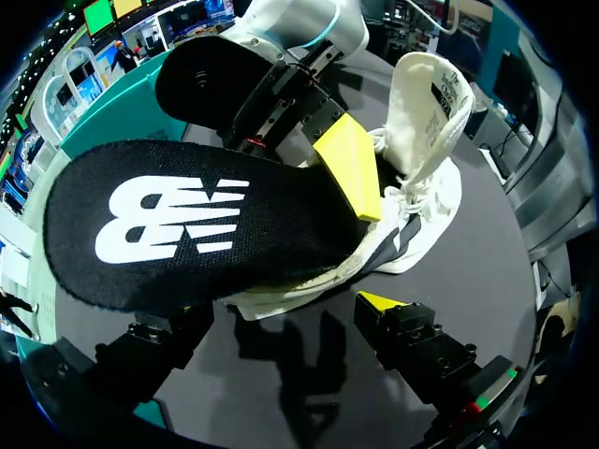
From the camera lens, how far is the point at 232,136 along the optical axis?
12.7 centimetres

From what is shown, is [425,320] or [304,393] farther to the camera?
[304,393]

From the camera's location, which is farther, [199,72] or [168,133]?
[168,133]

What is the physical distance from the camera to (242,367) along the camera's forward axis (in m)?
0.145

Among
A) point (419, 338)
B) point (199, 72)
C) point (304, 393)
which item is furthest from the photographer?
point (304, 393)

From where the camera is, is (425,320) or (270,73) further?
(270,73)

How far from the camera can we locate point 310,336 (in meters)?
0.159

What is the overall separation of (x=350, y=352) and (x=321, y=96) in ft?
0.652

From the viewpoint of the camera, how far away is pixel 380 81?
1.249 feet

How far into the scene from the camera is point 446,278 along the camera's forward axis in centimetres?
17.1

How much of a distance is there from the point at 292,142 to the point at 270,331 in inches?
9.46

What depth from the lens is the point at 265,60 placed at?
0.097 meters

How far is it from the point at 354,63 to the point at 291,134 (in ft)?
1.503

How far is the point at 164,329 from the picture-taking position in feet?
0.180

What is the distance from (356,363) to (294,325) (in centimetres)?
7.1

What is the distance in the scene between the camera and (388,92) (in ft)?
1.158

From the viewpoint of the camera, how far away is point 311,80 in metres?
0.096

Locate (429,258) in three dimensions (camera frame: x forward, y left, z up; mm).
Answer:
(183, -153, -39)

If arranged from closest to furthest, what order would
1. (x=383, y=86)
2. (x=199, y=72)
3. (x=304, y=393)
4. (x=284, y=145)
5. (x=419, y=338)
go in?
(x=419, y=338) → (x=199, y=72) → (x=304, y=393) → (x=284, y=145) → (x=383, y=86)

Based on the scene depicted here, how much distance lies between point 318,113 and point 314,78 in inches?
1.45

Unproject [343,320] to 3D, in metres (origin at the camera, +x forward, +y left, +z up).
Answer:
(0.164, -0.046, -0.089)

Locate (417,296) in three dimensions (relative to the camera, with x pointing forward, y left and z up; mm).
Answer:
(167, -129, -75)
